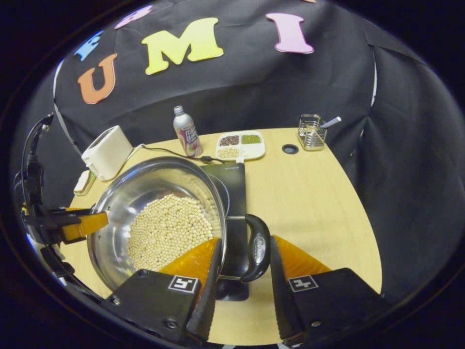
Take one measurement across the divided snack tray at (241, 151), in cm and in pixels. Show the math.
Physical span ≈ 15.7 cm
Edges: (216, 146), (264, 146)
Span in the image = 264 - 216 = 48 px
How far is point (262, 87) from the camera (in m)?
0.520
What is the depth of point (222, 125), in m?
0.657
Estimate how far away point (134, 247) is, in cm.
18.6
